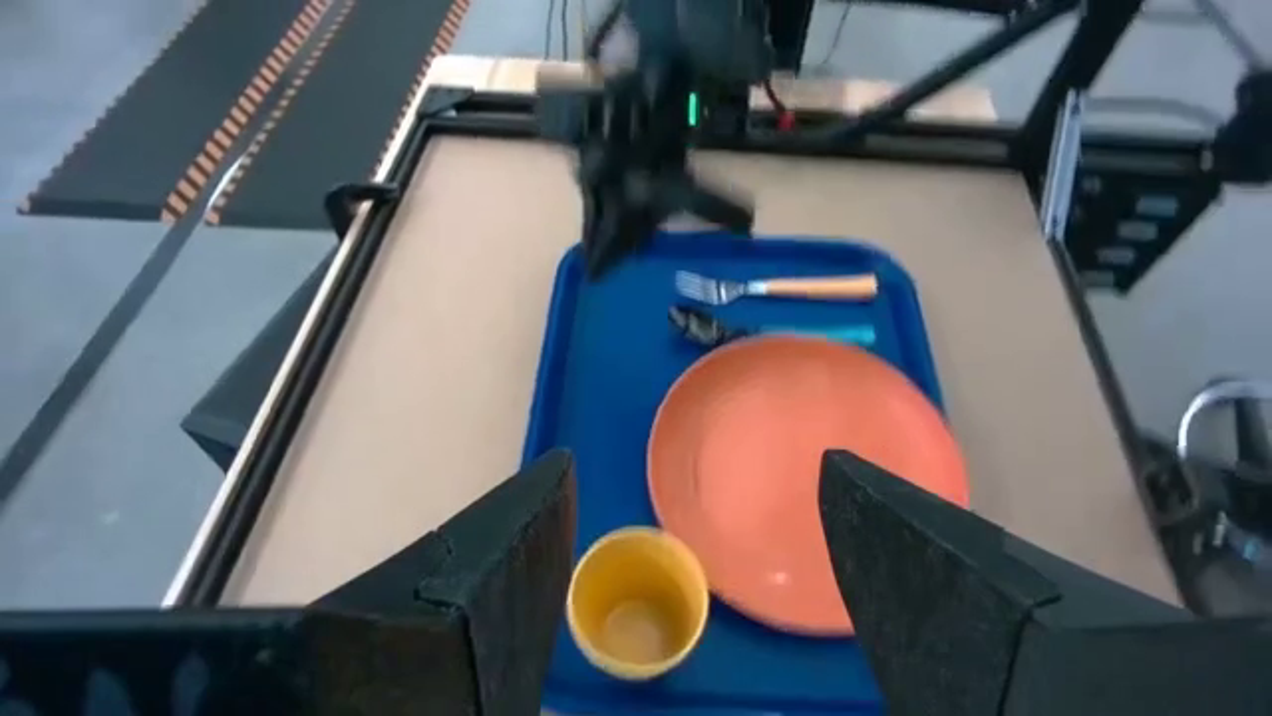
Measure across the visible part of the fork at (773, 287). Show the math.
Actual size: about 22.0 cm
Endpoints: (676, 287), (877, 289)
Size in pixels = sqrt((877 - 676)^2 + (289 - 287)^2) = 201 px
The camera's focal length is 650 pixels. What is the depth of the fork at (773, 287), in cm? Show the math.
Depth = focal length * actual size / size in pixels = 650 * 22.0 / 201 = 71.1 cm
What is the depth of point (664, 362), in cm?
65.5
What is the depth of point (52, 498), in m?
1.516
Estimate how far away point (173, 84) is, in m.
2.603
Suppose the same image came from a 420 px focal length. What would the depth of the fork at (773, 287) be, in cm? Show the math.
Depth = focal length * actual size / size in pixels = 420 * 22.0 / 201 = 46.0 cm
